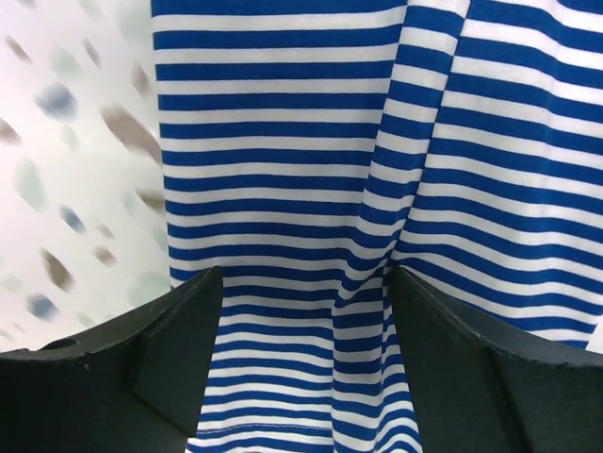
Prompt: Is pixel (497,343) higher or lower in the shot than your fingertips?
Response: lower

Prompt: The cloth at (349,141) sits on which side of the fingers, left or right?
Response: right

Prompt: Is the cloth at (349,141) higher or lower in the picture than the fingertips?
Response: higher

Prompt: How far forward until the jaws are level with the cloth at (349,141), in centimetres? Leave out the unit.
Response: 2.3

